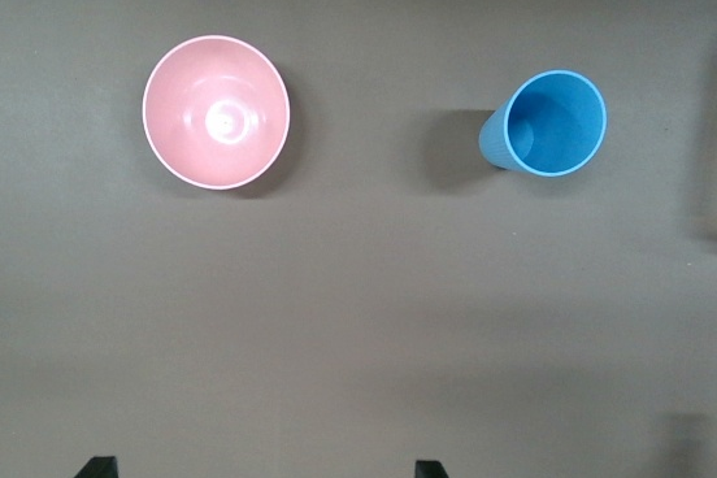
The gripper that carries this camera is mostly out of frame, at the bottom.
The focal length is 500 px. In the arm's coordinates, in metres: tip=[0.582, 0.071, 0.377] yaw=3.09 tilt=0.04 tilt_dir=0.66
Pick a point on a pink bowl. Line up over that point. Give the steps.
Pink bowl: at (216, 103)
Spot straight below the gripper: (301, 293)
Offset right in the image ≈ -0.082 m
Offset up in the image ≈ 0.192 m
Image right, in the arm's axes = (cos(yaw), sin(yaw)) = (cos(3.09), sin(3.09)) = (-0.999, 0.052)
Image up, in the arm's axes = (-sin(yaw), cos(yaw)) = (-0.052, -0.999)
Move = offset right · image right + offset up · image up = -0.082 · (-0.999, 0.052) + 0.192 · (-0.052, -0.999) = (0.072, -0.196) m
New position = tip + move = (0.582, 0.071) + (0.072, -0.196) = (0.654, -0.125) m
Distance to move = √(0.072² + (-0.196)²) = 0.209 m
Lined up before the move (within 0.02 m)? 0.209 ≥ 0.02, so no
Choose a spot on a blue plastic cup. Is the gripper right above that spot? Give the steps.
Blue plastic cup: at (548, 129)
Spot straight below the gripper: (301, 293)
Offset right in the image ≈ 0.238 m
Offset up in the image ≈ 0.162 m
Image right, in the arm's axes = (cos(yaw), sin(yaw)) = (cos(3.09), sin(3.09)) = (-0.999, 0.052)
Image up, in the arm's axes = (-sin(yaw), cos(yaw)) = (-0.052, -0.999)
Move = offset right · image right + offset up · image up = 0.238 · (-0.999, 0.052) + 0.162 · (-0.052, -0.999) = (-0.246, -0.149) m
New position = tip + move = (0.582, 0.071) + (-0.246, -0.149) = (0.336, -0.078) m
Distance to move = √((-0.246)² + (-0.149)²) = 0.288 m
Lined up (within 0.02 m)? 0.288 ≥ 0.02, so no
